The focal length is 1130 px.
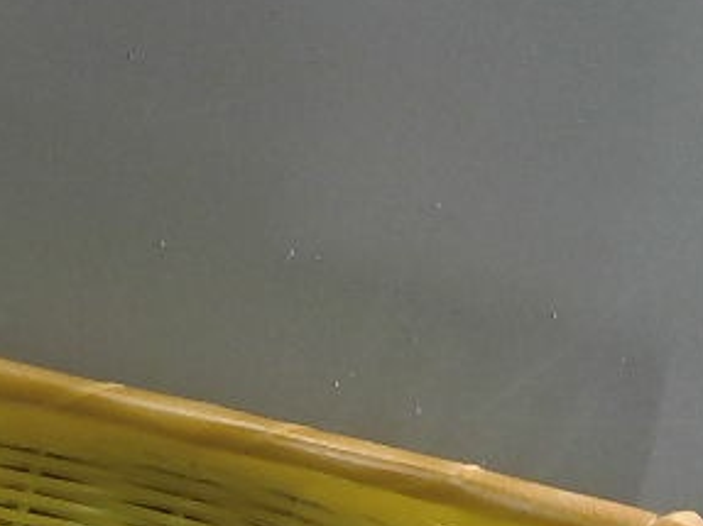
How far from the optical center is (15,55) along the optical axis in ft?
1.083

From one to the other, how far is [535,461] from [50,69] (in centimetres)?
18.5

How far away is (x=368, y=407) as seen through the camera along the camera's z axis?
341 millimetres

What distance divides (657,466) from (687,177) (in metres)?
0.086

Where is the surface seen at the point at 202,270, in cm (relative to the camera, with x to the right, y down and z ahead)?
(-4.5, 0.2, 33.6)

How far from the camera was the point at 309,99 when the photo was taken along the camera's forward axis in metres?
0.334

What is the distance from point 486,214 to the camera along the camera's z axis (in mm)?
338

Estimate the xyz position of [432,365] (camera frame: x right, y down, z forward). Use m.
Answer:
(0.024, 0.030, 0.341)

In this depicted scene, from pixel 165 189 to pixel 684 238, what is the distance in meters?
0.155

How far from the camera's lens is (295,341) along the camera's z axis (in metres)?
0.339

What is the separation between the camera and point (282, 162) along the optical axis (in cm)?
33.5

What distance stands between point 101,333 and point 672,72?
0.612 ft

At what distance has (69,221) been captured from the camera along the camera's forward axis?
13.15 inches

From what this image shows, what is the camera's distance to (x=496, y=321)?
340mm

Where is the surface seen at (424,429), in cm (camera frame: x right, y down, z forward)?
(2.2, 4.9, 34.2)

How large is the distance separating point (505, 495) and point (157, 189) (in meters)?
0.135

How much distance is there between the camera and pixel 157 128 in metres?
0.333

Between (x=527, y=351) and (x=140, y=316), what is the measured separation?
0.115 metres
